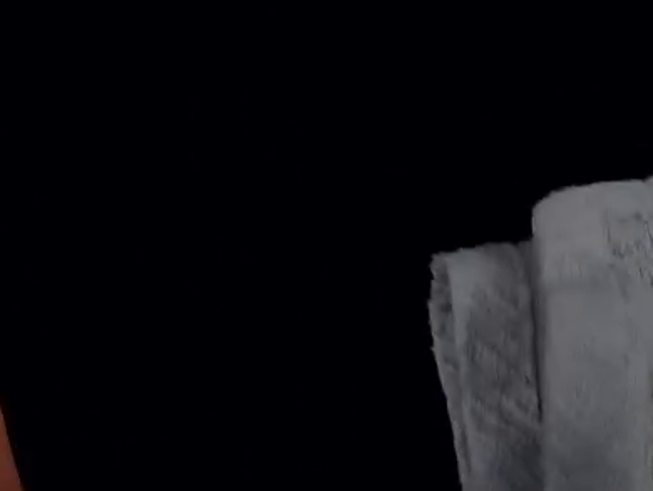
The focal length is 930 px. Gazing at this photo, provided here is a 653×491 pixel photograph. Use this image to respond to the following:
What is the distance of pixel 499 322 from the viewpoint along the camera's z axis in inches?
6.83

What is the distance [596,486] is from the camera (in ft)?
0.523

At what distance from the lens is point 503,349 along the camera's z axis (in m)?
0.172

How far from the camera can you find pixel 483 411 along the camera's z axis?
0.170 metres

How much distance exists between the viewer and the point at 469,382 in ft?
0.565

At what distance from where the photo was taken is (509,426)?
0.551ft

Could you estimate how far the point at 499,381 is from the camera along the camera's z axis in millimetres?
171

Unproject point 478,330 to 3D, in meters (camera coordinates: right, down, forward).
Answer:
(0.029, 0.016, 0.174)

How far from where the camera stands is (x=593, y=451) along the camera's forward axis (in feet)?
0.529

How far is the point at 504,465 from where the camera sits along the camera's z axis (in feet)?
0.546
